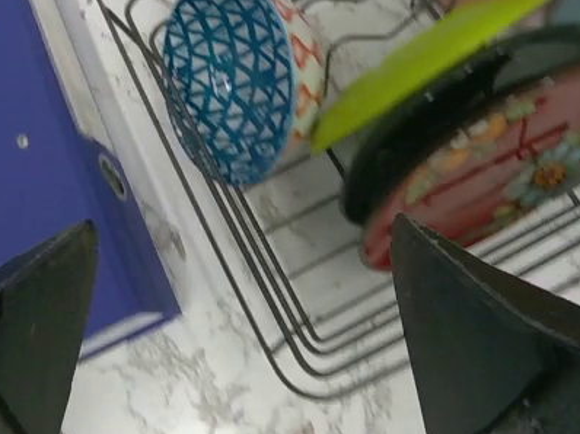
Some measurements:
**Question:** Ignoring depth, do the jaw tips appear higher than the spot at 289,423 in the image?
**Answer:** Yes.

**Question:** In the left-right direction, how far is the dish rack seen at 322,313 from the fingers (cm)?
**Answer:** 5cm right, approximately.

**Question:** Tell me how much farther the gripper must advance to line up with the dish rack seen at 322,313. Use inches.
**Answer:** 3in or so.

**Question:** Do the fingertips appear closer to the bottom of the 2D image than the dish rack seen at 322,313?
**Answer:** No.

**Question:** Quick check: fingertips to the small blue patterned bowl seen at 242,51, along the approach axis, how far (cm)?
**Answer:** It's 20cm.

